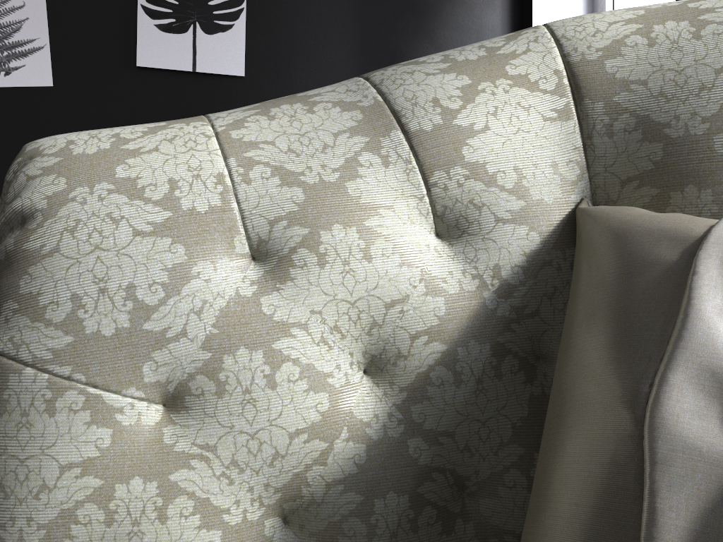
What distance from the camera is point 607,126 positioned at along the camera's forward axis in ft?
2.40

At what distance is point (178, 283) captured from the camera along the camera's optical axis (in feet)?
2.10

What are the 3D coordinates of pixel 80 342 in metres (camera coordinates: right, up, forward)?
(-0.27, -0.06, 0.61)

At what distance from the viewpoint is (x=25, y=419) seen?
60 centimetres

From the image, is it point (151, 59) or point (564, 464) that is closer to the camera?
point (564, 464)

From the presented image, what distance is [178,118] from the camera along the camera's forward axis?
7.94 ft

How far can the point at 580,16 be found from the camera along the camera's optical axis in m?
0.85

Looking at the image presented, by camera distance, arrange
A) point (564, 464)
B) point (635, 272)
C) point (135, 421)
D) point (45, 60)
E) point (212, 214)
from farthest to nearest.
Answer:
point (45, 60) → point (212, 214) → point (135, 421) → point (635, 272) → point (564, 464)

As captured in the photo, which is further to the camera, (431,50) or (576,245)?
(431,50)

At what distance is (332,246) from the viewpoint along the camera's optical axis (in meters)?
0.68

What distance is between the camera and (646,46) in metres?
0.74

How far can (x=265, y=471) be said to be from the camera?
0.64 m

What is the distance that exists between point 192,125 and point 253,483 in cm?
42

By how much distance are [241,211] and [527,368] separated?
1.21 feet

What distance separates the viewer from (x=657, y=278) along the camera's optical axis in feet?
1.75

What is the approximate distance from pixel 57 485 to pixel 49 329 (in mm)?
150

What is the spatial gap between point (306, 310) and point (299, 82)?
2066mm

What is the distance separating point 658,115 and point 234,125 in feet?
1.61

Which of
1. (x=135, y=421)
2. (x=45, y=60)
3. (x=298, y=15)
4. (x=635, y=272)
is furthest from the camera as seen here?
(x=298, y=15)

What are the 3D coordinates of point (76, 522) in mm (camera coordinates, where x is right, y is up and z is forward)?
(-270, -227, 593)

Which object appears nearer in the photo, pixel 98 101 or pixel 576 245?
pixel 576 245

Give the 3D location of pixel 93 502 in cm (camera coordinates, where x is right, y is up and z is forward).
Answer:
(-26, -21, 60)

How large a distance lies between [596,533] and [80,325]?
1.62 feet
